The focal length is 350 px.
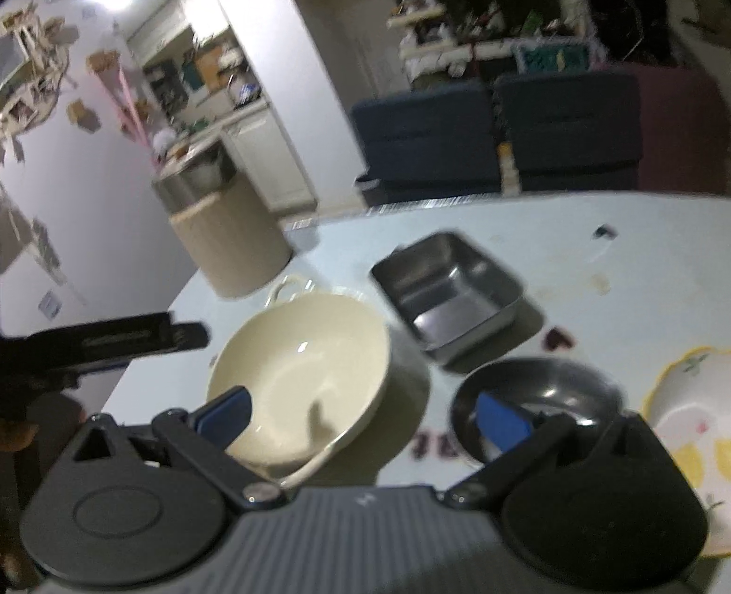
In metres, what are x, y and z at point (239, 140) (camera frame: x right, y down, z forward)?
(-0.883, -1.110, 2.176)

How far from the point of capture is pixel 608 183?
73.7 centimetres

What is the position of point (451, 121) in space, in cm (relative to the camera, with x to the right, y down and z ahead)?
(20.2, -41.5, 73.2)

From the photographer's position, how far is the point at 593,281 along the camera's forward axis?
30.3 cm

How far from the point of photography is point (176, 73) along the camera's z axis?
2.285 meters

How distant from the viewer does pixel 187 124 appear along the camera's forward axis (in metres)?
2.653

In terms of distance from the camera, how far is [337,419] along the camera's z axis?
0.976 feet

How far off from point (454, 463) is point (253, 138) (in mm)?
2419

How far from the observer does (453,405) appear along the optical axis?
22.7 centimetres

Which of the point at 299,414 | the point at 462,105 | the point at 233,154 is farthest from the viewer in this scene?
the point at 233,154

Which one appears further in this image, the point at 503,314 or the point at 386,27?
the point at 386,27

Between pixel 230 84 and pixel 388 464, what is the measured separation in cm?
273.0

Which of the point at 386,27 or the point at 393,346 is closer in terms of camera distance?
the point at 393,346

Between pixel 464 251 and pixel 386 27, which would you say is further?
pixel 386 27

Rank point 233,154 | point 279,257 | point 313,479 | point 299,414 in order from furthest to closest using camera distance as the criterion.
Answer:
point 233,154 > point 279,257 > point 299,414 > point 313,479

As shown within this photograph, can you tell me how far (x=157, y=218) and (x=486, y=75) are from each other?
168.5 cm

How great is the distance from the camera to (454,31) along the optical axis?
1.424 meters

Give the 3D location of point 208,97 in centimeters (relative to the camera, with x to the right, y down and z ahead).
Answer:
(-134.5, -173.1, 242.5)

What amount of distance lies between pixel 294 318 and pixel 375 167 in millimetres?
723

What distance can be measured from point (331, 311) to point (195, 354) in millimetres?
238

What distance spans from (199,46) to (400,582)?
265.9cm

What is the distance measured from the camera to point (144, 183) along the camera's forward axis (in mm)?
869

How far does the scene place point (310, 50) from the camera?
1.579 metres
